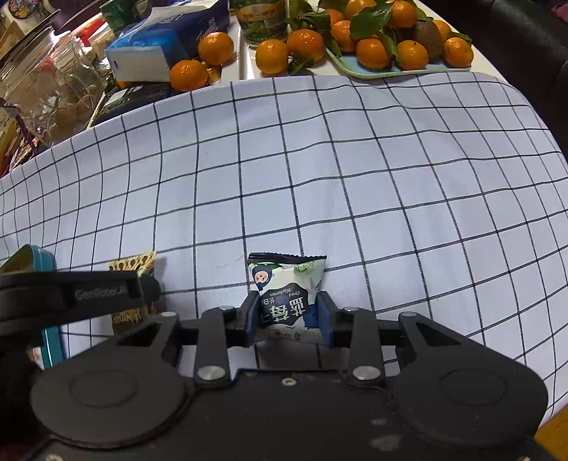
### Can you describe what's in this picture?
A black robot gripper is at a small packet on a white cloth with a dark grid pattern, with oranges, green leaves, a jar and other items along the far edge.

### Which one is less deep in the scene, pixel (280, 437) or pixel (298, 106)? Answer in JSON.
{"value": "pixel (280, 437)"}

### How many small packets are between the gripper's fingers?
Just one

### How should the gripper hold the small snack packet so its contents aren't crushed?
Gently, with a light squeeze

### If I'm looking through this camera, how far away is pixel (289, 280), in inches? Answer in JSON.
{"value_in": 5.4}

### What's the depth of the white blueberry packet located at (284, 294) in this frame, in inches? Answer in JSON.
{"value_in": 5.3}

